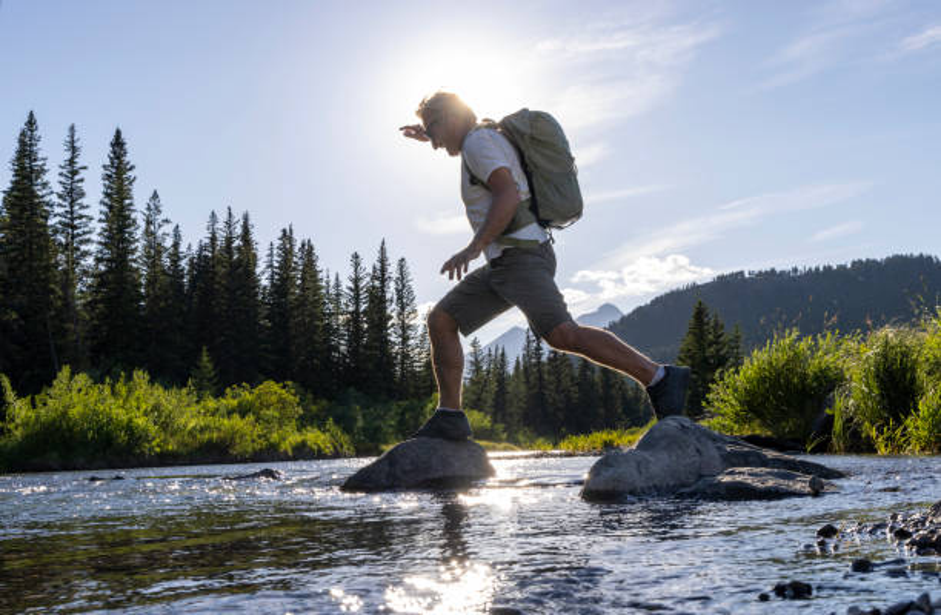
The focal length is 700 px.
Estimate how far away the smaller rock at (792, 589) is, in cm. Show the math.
Edges: (772, 589), (813, 589)
Actual span ~ 10.8 cm
Apparent span = 813 - 772 = 41 px
Depth = focal length * actual span / apparent span = 700 * 10.8 / 41 = 184.4 cm
